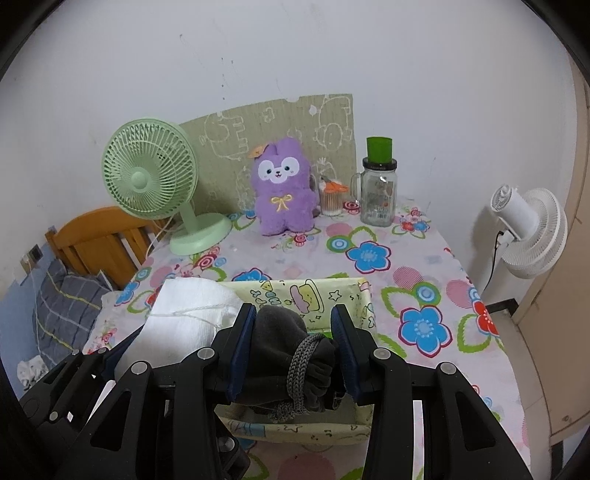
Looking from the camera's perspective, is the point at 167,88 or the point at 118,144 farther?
the point at 167,88

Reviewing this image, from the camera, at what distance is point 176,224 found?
626mm

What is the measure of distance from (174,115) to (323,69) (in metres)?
0.383

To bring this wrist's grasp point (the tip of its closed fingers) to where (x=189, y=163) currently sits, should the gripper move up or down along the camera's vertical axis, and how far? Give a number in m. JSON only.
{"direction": "up", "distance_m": 0.198}

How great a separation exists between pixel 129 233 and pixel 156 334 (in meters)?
0.736

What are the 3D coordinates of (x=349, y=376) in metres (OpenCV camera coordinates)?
(0.021, 0.047, 0.075)

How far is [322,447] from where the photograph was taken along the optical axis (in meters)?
0.166

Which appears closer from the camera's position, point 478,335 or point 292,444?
point 292,444

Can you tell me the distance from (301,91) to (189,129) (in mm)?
294

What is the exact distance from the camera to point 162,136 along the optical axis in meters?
0.301

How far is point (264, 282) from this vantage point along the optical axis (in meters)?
0.236

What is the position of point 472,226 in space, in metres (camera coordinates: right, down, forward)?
(0.606, -0.090, 0.585)

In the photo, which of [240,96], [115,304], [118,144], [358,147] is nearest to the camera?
[118,144]

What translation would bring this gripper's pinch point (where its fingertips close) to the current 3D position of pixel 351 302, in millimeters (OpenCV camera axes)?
(62, 18, 108)

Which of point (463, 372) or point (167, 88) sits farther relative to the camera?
point (167, 88)

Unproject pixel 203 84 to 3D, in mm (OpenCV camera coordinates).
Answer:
(-216, -407, 404)

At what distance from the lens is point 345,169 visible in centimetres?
53.1

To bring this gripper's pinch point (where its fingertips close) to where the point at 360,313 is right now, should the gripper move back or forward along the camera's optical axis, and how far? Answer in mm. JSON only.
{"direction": "forward", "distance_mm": 73}

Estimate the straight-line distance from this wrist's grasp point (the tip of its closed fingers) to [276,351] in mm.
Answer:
36

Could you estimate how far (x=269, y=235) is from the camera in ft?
1.615

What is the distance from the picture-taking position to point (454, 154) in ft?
1.518

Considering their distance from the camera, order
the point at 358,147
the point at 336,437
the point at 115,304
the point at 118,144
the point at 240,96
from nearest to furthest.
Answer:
the point at 336,437, the point at 118,144, the point at 115,304, the point at 240,96, the point at 358,147

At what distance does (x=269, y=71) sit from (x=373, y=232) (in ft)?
1.417

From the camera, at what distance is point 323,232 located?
472 millimetres

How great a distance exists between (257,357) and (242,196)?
549 mm

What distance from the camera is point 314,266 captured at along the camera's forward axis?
15.52 inches

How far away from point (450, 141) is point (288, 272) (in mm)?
544
